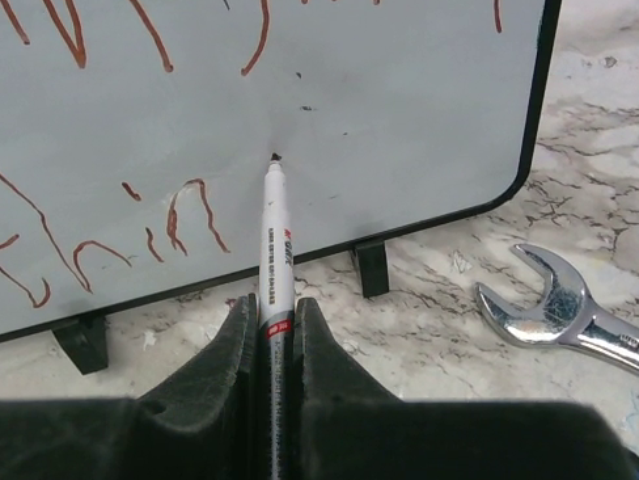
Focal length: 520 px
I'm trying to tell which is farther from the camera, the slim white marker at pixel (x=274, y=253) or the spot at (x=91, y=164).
the spot at (x=91, y=164)
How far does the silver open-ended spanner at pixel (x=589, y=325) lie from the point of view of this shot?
236 millimeters
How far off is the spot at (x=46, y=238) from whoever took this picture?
195 millimeters
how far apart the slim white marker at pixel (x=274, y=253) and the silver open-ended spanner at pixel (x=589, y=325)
165 millimeters
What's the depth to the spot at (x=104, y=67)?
157 millimeters
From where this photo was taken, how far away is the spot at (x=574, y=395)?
233 millimeters
